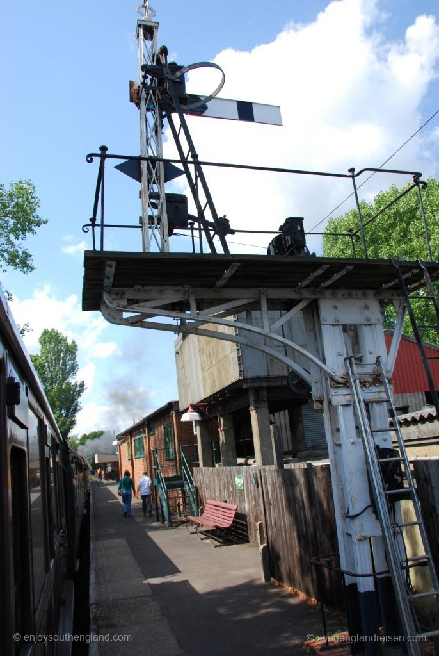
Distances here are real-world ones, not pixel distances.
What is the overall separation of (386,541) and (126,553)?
7.82 metres

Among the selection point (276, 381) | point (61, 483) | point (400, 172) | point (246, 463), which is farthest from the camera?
point (246, 463)

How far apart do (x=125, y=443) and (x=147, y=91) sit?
1233 inches

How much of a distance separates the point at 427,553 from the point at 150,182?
4995 mm

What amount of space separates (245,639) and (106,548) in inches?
282

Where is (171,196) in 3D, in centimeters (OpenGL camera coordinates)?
(-60, 167, -650)

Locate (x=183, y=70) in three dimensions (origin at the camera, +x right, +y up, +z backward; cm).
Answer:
(-45, 322, -642)

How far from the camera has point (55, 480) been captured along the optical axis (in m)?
5.87

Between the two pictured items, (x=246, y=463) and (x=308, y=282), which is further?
(x=246, y=463)

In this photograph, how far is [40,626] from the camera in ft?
9.29

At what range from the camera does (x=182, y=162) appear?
531 centimetres

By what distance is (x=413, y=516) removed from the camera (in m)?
5.02

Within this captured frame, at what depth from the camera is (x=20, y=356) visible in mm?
2650

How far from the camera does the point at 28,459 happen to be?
2.78m

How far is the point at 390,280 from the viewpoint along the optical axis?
5480mm

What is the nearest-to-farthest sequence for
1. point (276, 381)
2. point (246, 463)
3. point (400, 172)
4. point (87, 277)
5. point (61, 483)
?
point (87, 277) → point (400, 172) → point (61, 483) → point (276, 381) → point (246, 463)

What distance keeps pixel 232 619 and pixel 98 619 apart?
173 cm

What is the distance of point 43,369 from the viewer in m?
53.6

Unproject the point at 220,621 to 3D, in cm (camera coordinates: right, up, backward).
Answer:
(1, -336, -587)

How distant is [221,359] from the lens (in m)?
14.5

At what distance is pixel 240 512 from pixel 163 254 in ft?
25.4

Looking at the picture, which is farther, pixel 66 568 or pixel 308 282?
pixel 66 568
